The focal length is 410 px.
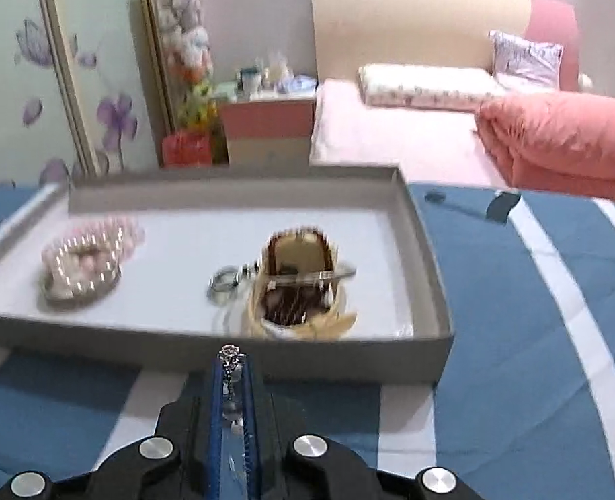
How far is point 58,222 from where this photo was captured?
0.354 meters

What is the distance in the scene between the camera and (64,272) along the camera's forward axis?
0.271m

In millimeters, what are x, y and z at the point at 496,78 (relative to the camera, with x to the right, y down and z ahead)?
(962, -829, 1775)

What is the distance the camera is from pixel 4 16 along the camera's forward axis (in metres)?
0.935

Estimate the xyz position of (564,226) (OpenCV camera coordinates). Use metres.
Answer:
(0.245, -0.023, 0.337)

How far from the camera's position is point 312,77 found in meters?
2.081

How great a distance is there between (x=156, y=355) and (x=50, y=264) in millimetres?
145

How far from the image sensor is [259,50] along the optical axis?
2.023m

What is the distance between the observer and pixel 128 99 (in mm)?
1789

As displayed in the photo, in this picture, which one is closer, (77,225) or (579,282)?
(579,282)

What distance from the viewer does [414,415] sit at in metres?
0.191

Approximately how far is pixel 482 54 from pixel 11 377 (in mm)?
2260

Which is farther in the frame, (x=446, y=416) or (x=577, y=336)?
(x=577, y=336)

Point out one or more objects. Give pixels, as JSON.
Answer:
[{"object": "beaded earring", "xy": [231, 364]}]

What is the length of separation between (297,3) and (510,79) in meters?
1.129

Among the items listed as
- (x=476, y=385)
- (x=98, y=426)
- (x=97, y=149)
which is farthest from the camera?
(x=97, y=149)

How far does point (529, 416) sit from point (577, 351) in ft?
0.220

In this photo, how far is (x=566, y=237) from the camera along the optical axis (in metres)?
0.320
